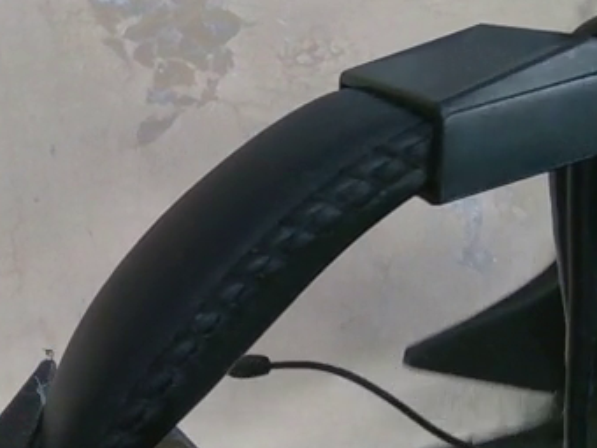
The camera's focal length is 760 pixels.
1. Q: distance between the spot at pixel (545, 220) and the spot at pixel (144, 199)? Report lengths in centimetres.
30.9 centimeters
2. What's the distance to the spot at pixel (269, 220) from the camera position? Report lengths in centimetres.
7.8 centimeters
3. Guess how far the spot at pixel (376, 171) is from the lens. Report lengths in centimetres.
7.9 centimeters
4. Quick one: depth of the spot at pixel (545, 220)? Report lengths in centimetres.
60.0 centimeters
5. How much distance lies between the spot at pixel (376, 171) and the spot at pixel (457, 390), point to point? Report lengths in centimetres.
47.6 centimeters
6. how far away is the spot at pixel (144, 199) from the camera in this shot
Report lengths in centimetres.
44.6 centimeters
